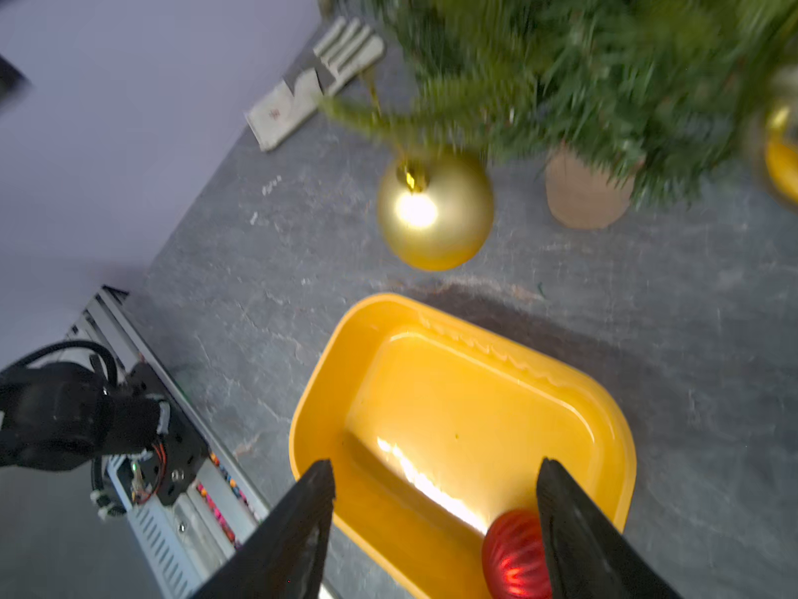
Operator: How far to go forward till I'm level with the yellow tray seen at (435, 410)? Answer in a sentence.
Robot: The approach-axis offset between the TCP and the yellow tray is 17.3 cm.
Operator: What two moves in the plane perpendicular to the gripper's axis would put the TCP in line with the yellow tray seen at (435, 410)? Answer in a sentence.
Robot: In the gripper's frame, pointing the fingers straight at the yellow tray seen at (435, 410) calls for a shift of 0.1 cm right and 14.6 cm down.
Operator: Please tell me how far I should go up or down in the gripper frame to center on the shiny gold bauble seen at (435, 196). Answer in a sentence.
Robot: For the arm to point straight at the shiny gold bauble seen at (435, 196), its up/down shift in the end effector's frame is 5.7 cm up.
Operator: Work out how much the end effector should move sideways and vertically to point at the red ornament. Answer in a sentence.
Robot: The lateral and vertical move bringing the gripper in line with the red ornament is 5.2 cm right and 15.2 cm down.
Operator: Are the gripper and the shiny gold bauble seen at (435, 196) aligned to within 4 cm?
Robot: no
